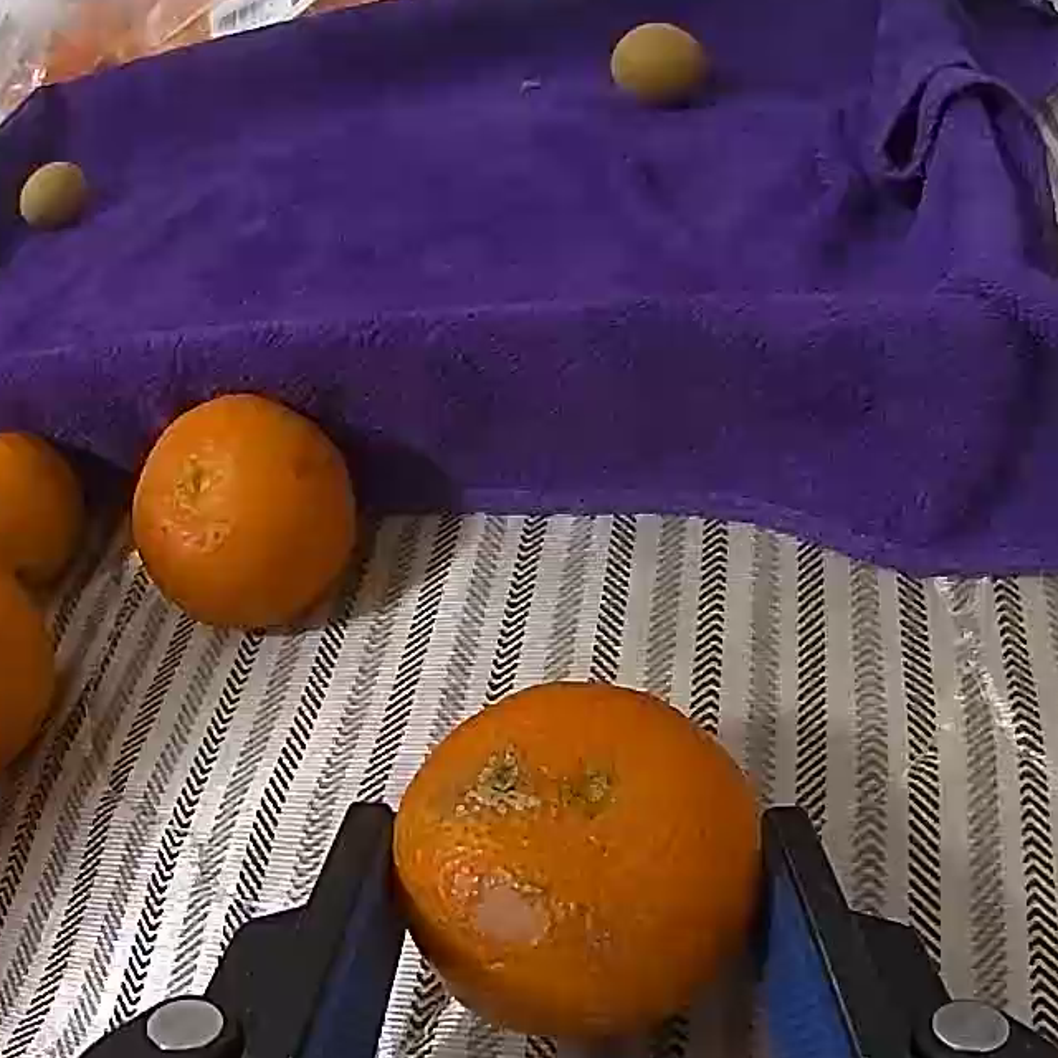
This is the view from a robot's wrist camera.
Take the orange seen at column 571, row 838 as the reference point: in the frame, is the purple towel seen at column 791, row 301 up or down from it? up
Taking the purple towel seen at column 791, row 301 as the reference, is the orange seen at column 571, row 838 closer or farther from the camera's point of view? closer
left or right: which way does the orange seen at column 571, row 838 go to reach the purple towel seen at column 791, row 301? right
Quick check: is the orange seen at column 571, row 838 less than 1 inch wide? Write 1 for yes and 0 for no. 0
